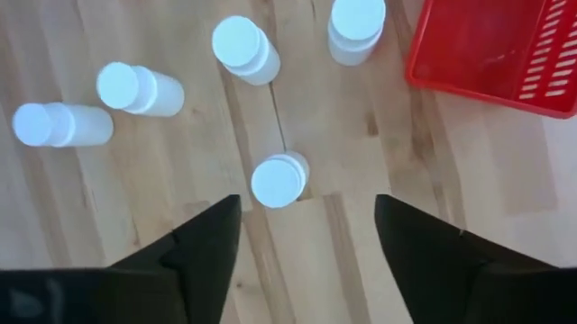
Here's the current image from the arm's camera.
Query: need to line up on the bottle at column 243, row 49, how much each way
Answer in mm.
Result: 41 millimeters left and 56 millimeters up.
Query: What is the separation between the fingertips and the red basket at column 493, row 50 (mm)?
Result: 241 millimeters.
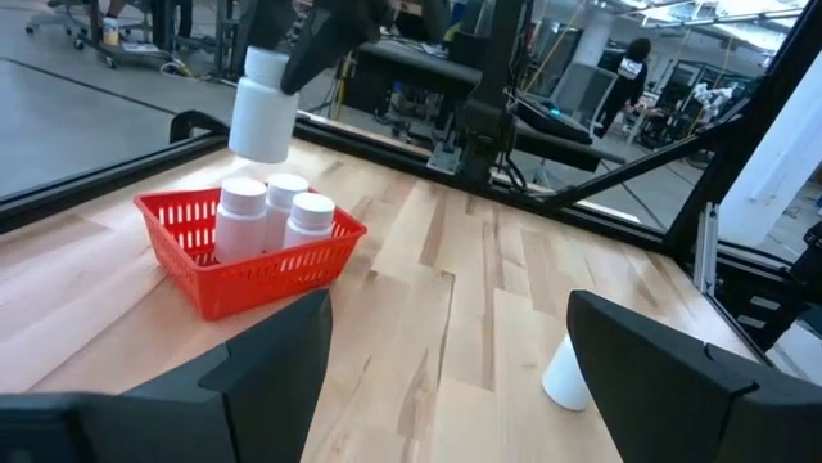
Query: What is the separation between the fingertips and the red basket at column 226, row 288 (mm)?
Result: 233 millimeters.
